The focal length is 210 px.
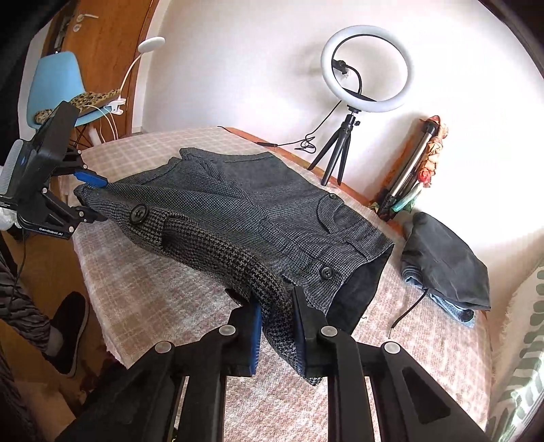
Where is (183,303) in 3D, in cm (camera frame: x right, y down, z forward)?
(-9.3, 7.0, 19.4)

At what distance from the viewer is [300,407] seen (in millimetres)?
146

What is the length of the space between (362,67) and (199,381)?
69.2 cm

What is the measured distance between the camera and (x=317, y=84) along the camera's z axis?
20.43 inches

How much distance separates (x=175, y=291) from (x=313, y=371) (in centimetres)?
18.4

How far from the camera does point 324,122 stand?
566mm

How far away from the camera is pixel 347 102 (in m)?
0.423

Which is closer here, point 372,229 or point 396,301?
point 396,301

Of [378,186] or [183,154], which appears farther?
[378,186]

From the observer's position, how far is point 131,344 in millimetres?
142

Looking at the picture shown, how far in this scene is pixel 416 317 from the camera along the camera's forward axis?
0.902ft

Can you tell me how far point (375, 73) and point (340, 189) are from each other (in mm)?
367

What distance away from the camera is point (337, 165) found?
601 mm

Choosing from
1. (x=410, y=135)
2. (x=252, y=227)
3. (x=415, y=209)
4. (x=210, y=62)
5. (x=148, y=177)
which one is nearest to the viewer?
(x=252, y=227)

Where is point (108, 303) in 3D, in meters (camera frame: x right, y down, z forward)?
(-0.171, 0.070, 0.159)

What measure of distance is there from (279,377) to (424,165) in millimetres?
515

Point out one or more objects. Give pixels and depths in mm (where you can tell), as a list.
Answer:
- striped pillow [520,340]
- tripod [367,68]: 403 mm
- blue chair [54,85]

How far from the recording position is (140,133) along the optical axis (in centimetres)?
135.0
